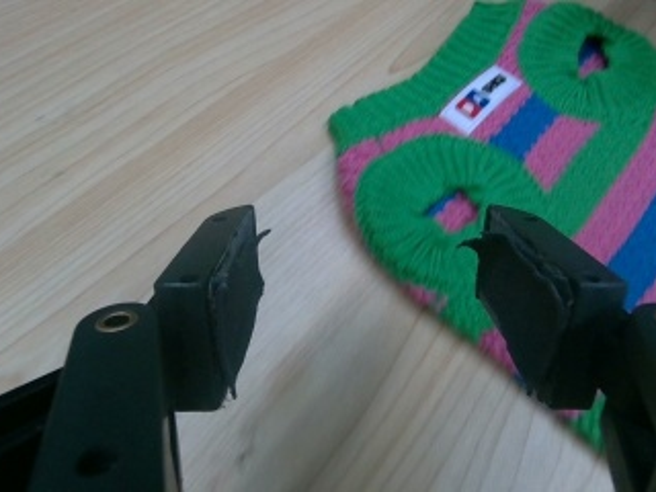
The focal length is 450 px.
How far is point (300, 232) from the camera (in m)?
0.153
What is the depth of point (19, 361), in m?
0.128
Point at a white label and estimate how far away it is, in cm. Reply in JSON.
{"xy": [470, 107], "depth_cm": 17.6}
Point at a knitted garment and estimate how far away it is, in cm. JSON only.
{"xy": [554, 121], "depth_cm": 17.4}
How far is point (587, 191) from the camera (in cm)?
16.0
